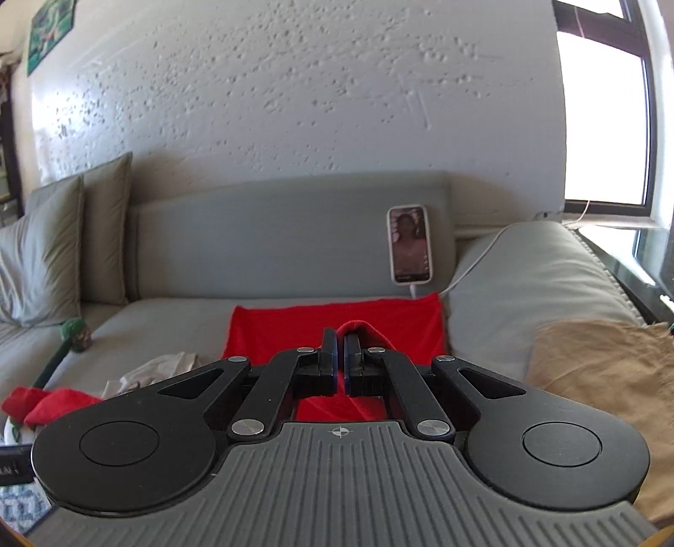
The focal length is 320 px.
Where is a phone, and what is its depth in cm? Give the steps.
Position in the image: (405, 221)
Endpoints: (406, 205), (412, 283)
Apparent size = sqrt((412 - 406)^2 + (283 - 205)^2) = 78 px
True size ≈ 16.2 cm
Depth = focal length * true size / apparent size = 320 * 16.2 / 78 = 66.5 cm
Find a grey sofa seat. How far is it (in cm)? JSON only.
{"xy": [537, 276], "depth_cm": 45.7}
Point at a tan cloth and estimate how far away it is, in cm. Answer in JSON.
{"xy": [600, 371], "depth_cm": 23.4}
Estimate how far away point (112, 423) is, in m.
0.05
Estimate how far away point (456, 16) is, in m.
0.55
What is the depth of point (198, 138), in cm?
78.8
